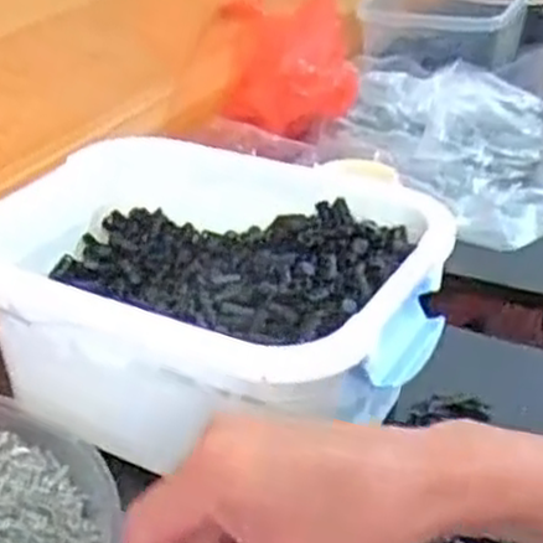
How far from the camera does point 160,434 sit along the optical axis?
486 mm

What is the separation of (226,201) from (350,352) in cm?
20.6

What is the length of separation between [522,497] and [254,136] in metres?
0.510

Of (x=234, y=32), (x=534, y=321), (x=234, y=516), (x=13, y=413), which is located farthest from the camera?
(x=234, y=32)

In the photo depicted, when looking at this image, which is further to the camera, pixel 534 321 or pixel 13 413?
pixel 534 321

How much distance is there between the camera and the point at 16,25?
23.67 inches

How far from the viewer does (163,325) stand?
436mm

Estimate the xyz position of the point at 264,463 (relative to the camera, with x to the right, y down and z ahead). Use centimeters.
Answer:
(-0.3, 7.2, 34.4)

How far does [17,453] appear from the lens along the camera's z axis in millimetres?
495

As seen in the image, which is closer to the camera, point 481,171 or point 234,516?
point 234,516

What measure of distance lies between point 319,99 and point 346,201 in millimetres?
293

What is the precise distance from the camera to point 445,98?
0.840 metres

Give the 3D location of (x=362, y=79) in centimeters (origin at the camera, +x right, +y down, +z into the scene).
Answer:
(8.7, -18.3, 89.2)

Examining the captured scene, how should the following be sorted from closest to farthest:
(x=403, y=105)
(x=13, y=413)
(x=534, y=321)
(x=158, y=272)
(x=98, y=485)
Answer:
(x=98, y=485)
(x=13, y=413)
(x=158, y=272)
(x=534, y=321)
(x=403, y=105)

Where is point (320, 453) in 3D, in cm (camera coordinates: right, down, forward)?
(1.8, 6.8, 34.7)

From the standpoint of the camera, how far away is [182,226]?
621mm

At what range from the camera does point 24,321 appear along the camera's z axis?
0.496 meters

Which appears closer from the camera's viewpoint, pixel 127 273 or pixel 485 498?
pixel 485 498

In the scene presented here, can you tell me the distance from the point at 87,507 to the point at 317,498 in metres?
0.179

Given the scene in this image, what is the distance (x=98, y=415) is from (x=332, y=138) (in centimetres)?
43.2

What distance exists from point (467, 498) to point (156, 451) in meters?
0.203

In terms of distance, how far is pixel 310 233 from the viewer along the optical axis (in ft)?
1.820

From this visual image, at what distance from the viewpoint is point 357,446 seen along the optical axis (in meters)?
0.353
